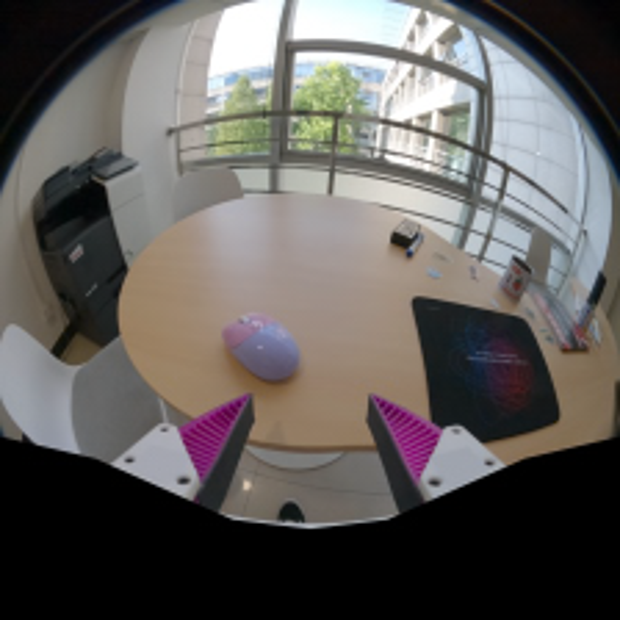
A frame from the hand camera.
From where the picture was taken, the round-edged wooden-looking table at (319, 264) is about 17 in away.
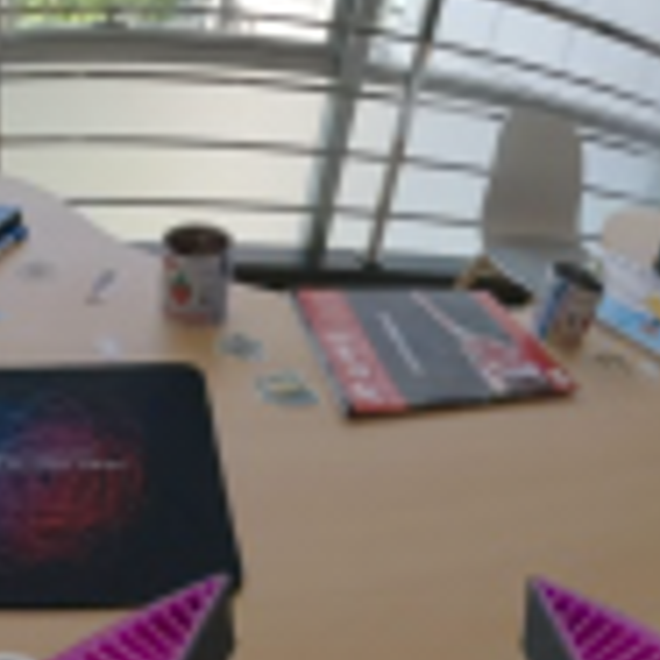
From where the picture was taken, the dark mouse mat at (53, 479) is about 17 in away.
